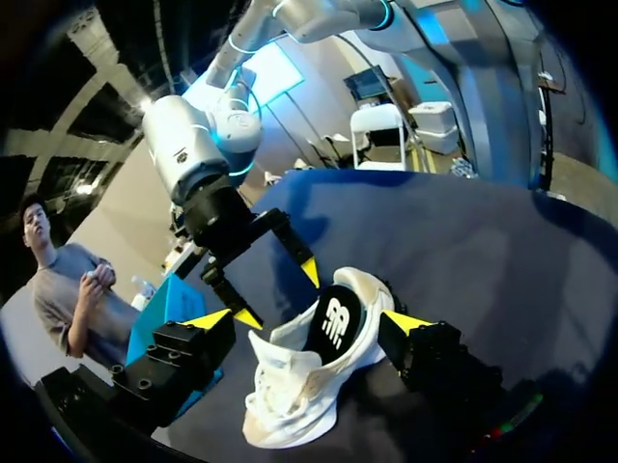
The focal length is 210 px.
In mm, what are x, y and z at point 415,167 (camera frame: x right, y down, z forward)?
(1056, -673, 1715)

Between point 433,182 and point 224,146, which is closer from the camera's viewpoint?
point 224,146

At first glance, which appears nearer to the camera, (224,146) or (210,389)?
(224,146)

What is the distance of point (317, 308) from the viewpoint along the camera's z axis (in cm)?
23.4

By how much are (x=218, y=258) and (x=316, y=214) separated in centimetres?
35.7

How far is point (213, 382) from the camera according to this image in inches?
12.66

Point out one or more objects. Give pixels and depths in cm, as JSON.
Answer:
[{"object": "sneaker", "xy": [309, 377], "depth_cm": 14.7}]

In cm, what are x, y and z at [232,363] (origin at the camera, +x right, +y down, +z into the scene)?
(-15.7, 26.5, 34.6)

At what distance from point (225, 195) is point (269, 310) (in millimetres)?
293

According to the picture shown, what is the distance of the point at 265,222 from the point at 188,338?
7.44 inches

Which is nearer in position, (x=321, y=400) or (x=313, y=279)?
(x=321, y=400)

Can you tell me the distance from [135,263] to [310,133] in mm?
2567

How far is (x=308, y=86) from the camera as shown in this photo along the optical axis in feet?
6.219

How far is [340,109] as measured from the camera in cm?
216.1

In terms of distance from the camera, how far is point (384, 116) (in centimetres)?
100.1

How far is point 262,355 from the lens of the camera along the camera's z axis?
6.45 inches

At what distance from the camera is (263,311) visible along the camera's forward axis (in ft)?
1.351

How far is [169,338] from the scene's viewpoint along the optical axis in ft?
0.199
